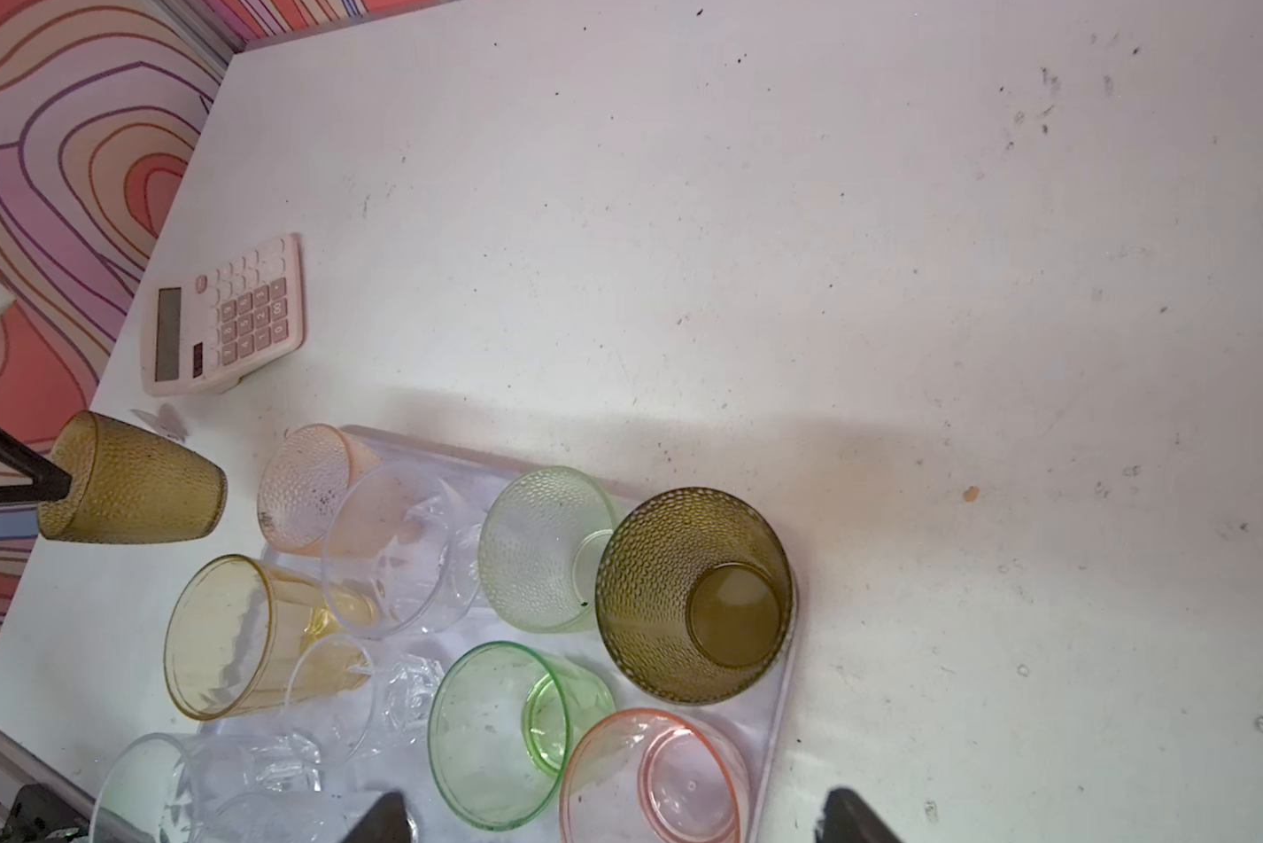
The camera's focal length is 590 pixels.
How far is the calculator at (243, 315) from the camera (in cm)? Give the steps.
Real span ≈ 15.5 cm
Opposite edges: (142, 362), (302, 288)
Span in pixels = sqrt((302 - 142)^2 + (362 - 288)^2) = 176 px
Distance from the camera = focal length * real span / span in pixels = 590 * 15.5 / 176 = 52.0 cm
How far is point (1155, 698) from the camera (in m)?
0.242
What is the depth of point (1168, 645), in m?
0.245
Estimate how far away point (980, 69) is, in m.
0.340
